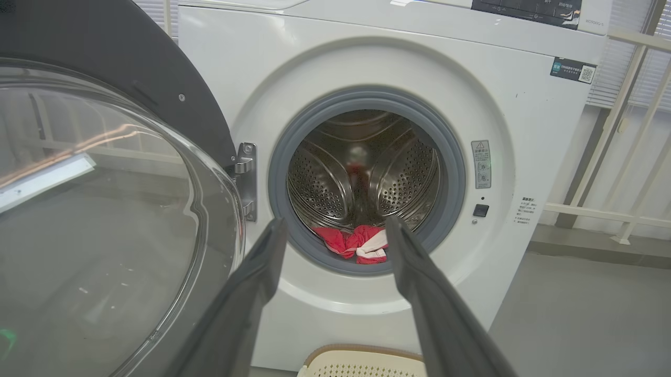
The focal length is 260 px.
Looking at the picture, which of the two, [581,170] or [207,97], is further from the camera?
[581,170]

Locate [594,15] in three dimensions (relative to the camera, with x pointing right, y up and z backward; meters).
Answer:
(0.359, 0.262, -0.325)

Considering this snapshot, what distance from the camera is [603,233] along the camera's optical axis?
60.64 inches

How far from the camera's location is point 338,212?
870 mm

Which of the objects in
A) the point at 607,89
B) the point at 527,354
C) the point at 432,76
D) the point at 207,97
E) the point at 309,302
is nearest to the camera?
the point at 207,97

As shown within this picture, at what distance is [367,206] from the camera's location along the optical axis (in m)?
0.850

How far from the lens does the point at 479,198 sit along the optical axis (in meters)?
0.443

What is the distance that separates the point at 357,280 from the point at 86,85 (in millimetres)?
476

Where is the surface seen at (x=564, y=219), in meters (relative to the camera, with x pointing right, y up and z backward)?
(1.433, -0.103, -1.557)

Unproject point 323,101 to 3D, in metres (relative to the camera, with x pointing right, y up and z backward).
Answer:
(-0.019, 0.159, -0.397)

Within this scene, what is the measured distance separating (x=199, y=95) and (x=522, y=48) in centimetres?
43.4

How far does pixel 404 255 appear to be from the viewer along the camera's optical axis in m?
0.080

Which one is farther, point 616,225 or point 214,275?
point 616,225

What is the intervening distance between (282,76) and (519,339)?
101.3 cm

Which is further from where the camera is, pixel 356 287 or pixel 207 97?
pixel 356 287

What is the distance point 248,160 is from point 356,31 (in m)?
0.255

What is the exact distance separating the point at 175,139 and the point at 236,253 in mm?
141

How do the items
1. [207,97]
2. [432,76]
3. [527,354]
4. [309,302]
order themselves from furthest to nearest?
[527,354], [309,302], [432,76], [207,97]

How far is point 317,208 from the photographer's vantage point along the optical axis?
87.2 centimetres

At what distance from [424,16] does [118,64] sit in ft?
1.174

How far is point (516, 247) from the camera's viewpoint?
1.486ft

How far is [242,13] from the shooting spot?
345 millimetres

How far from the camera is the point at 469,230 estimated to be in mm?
466
